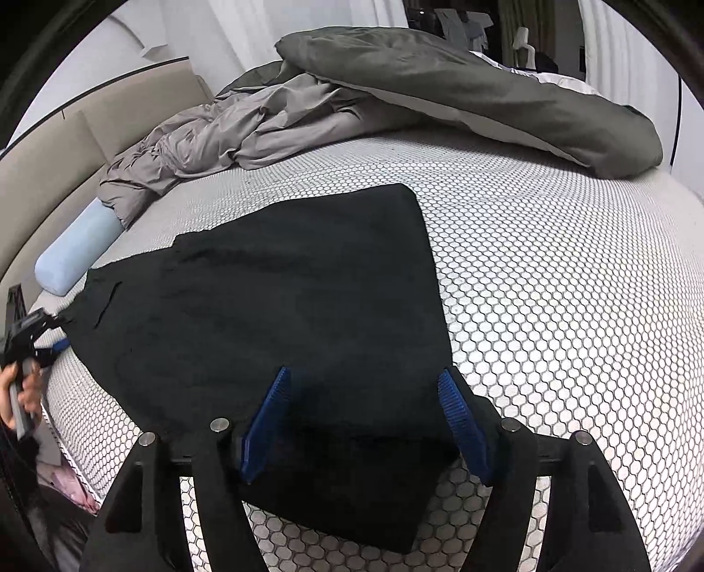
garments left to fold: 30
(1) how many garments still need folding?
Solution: 30 garments
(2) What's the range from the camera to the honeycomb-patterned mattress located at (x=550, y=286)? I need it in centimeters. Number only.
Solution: 17.8
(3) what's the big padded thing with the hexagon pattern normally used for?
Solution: sleeping or lying on
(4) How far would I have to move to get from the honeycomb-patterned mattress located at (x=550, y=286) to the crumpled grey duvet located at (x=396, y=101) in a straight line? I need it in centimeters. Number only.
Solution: 41.0
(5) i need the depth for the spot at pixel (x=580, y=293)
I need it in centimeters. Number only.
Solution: 16.6
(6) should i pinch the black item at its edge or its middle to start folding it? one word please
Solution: edge
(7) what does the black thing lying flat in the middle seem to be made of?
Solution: it seems to be made of soft fabric.
